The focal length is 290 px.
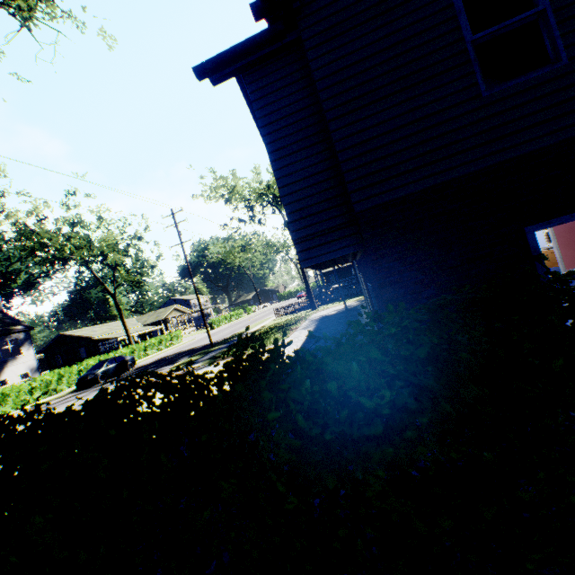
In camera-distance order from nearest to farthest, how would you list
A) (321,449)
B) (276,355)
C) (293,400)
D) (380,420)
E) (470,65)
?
(380,420) → (321,449) → (293,400) → (276,355) → (470,65)

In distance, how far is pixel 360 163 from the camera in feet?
14.5

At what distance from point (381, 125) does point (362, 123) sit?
0.28 meters

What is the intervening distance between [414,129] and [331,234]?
1962 mm

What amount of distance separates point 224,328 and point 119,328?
2006 cm

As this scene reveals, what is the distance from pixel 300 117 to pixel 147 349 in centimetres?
3551

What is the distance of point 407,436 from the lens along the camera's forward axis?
1138mm

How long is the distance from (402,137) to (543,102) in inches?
71.0

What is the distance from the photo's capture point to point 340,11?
14.3 feet

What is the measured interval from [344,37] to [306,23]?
0.66 m

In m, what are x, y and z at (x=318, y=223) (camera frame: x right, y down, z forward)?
(0.55, -1.15, 5.14)

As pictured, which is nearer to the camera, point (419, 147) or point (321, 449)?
point (321, 449)

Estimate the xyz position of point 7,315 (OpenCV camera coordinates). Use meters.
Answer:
(-31.94, 3.23, 32.81)

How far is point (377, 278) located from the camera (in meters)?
4.45

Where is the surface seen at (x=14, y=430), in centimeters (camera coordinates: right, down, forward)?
(-274, 144, 289)

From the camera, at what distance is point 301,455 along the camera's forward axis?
4.41ft

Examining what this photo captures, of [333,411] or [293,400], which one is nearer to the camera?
[333,411]

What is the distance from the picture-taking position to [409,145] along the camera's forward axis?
426 cm

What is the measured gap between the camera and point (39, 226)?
31031 millimetres

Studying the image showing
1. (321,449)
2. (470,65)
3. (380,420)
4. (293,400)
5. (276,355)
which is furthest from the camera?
(470,65)

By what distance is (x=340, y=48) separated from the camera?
173 inches

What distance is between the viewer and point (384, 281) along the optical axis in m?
4.43
